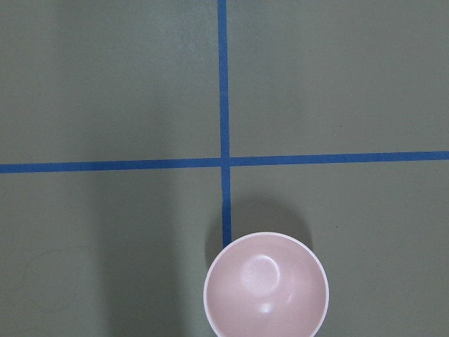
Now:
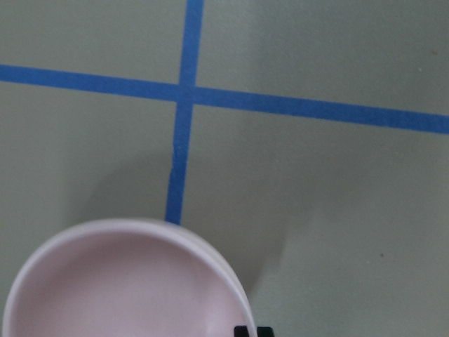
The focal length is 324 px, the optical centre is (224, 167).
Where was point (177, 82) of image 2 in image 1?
[220, 156]
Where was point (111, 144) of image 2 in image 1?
[188, 194]
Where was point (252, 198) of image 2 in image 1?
[267, 210]
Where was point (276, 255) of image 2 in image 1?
hidden
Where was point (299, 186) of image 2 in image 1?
[290, 199]
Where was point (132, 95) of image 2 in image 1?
[197, 167]
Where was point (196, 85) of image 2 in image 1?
[229, 156]
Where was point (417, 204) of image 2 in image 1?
[348, 198]
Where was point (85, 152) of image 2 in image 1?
[174, 200]
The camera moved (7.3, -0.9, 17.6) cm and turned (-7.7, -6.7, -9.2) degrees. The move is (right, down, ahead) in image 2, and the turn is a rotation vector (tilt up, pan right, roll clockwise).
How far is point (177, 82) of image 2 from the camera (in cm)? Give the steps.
Match in image 1: (220, 156)
Lens distortion: small
Corrected for the turn = (220, 156) rotated by (7.7, 6.7, 9.2) degrees = (264, 114)
Shift in x = 264 − 177 = 87 px
Pixels from centre = 264 − 224 = 40 px
Depth = (focal length × move right − pixels from centre × move ahead) ÷ shift = (324 × 7.3 − 40 × 17.6) ÷ 87 = (2365.2 − 704) ÷ 87 = 1661.2 ÷ 87 = 19.1 cm
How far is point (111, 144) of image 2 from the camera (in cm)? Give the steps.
Match in image 1: (188, 194)
Lens distortion: small
Corrected for the turn = (188, 194) rotated by (7.7, 6.7, 9.2) degrees = (226, 147)
Shift in x = 226 − 111 = 115 px
Pixels from centre = 226 − 224 = 2 px
Depth = (focal length × move right − pixels from centre × move ahead) ÷ shift = (324 × 7.3 − 2 × 17.6) ÷ 115 = (2365.2 − 35.2) ÷ 115 = 2330 ÷ 115 = 20.3 cm
